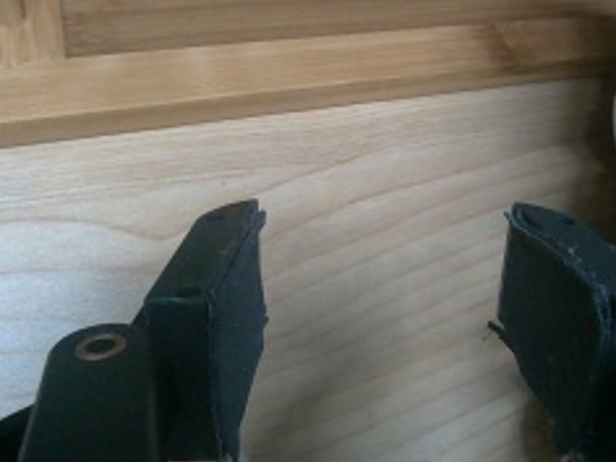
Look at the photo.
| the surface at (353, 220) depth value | 0.152 m |
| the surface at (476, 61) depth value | 0.176 m |
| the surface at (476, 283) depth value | 0.147 m |
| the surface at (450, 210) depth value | 0.158 m |
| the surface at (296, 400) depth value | 0.126 m |
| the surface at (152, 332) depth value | 0.076 m |
